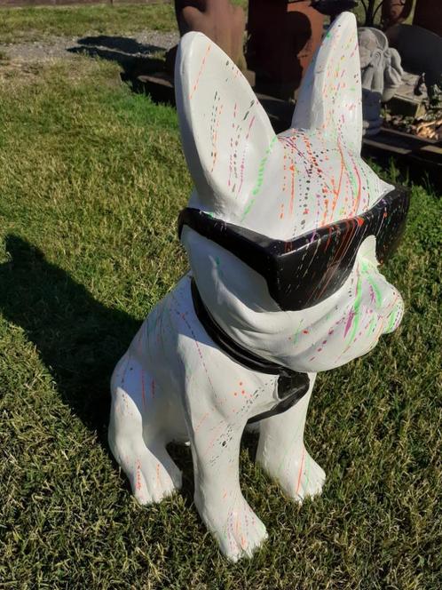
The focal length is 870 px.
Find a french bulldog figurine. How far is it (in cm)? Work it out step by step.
Pixel: (256, 283)
Edges: (202, 519), (344, 12)
Span in pixels = sqrt((344 - 202)**2 + (519 - 12)**2) = 527 px
Physical span ~ 67.0 cm
Depth = focal length * physical span / span in pixels = 870 * 67.0 / 527 = 110.6 cm
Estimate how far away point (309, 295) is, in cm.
105.1
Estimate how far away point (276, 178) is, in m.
1.035
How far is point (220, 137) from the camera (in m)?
0.989
